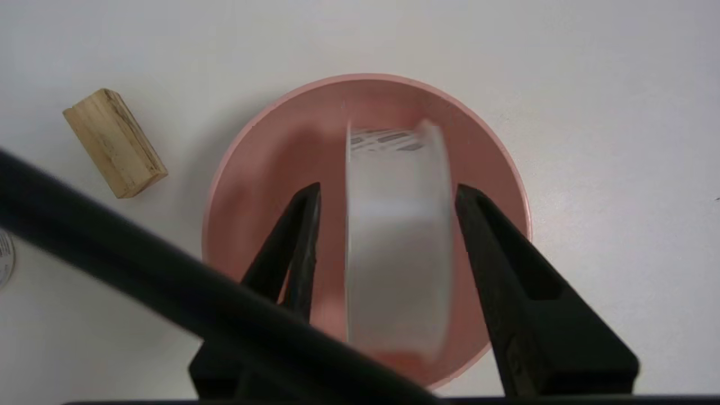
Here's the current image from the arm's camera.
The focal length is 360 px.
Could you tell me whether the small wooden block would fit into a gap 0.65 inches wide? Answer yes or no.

no

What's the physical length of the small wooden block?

2.5 inches

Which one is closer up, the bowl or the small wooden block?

the bowl

